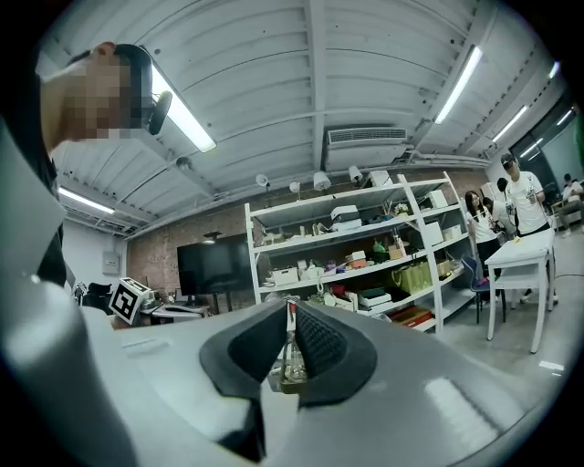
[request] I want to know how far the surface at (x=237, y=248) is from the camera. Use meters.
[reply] approximately 1.604 meters
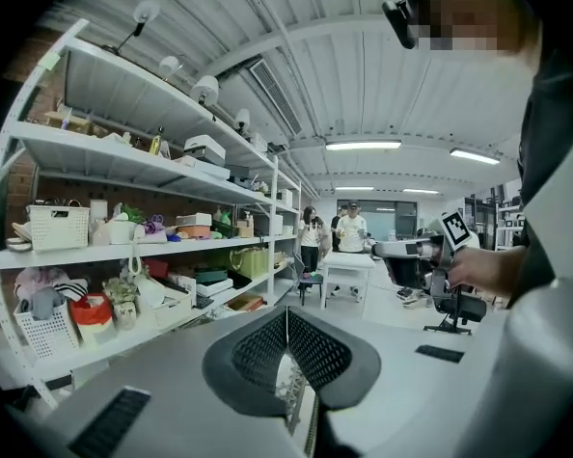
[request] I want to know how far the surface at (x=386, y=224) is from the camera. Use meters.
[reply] approximately 4.834 meters
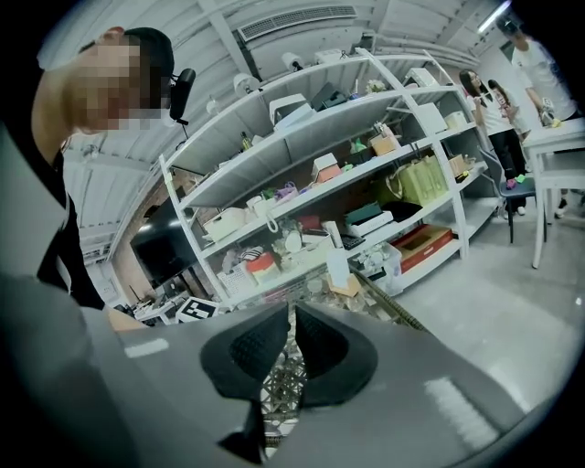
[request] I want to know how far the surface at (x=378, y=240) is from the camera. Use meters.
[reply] approximately 0.761 meters
